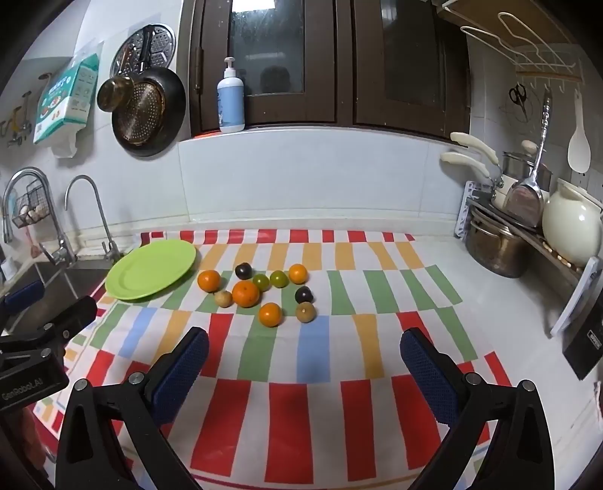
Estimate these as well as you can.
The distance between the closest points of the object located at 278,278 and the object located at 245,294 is 4 cm.
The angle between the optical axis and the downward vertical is 62°.
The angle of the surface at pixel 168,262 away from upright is 86°.
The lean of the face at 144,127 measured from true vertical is 6°.
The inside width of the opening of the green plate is 19 cm.
